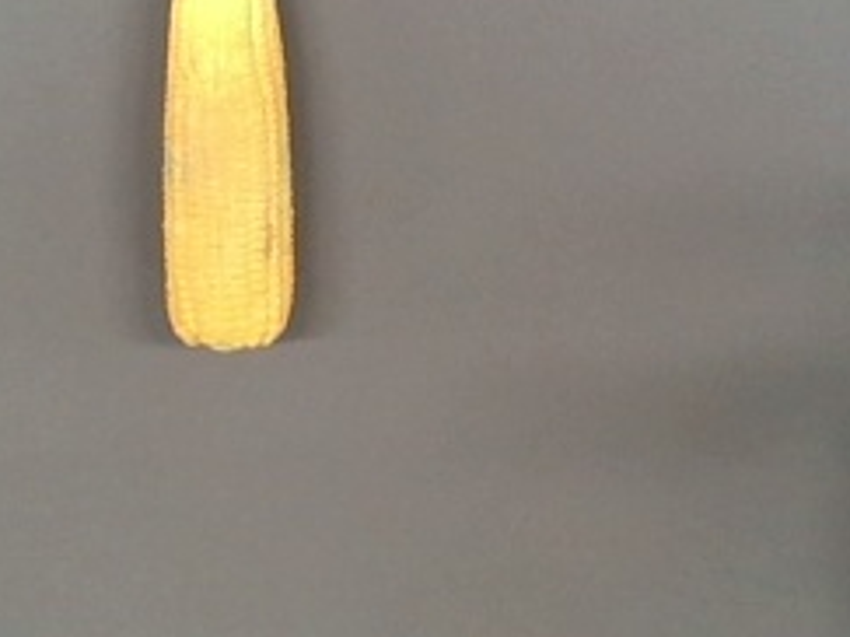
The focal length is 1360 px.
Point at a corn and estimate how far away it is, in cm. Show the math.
Position in the image: (225, 148)
Opposite edges: (166, 155), (288, 155)
Size in the image = 288 − 166 = 122 px
Real size ≈ 4.7 cm
Distance = focal length × real size / size in the image = 1360 × 4.7 / 122 = 52.4 cm
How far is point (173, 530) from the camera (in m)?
0.591
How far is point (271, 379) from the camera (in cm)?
58.1
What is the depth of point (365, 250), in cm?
57.2
